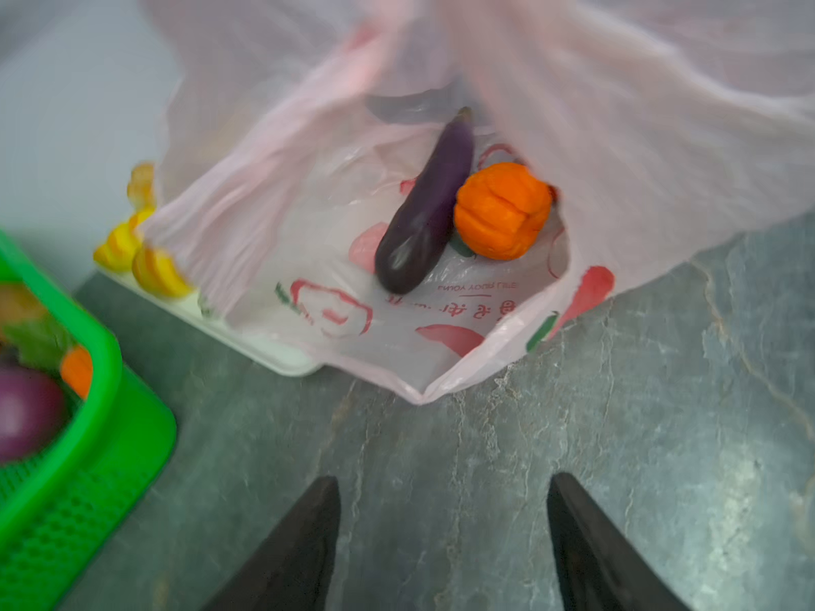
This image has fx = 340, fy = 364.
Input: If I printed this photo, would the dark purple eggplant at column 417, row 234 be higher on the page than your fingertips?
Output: Yes
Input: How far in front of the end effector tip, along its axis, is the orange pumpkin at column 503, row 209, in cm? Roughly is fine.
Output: 18 centimeters
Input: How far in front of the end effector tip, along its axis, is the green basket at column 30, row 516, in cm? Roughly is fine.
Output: 6 centimeters
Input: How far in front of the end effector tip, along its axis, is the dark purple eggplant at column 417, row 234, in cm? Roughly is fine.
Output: 20 centimeters
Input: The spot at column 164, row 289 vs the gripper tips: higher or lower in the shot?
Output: Higher
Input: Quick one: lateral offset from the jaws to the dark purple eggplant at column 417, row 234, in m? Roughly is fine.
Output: Left: 0.01 meters
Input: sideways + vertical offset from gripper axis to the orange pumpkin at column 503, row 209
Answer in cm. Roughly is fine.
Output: Right: 5 centimeters and up: 3 centimeters
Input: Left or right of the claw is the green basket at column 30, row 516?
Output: Left
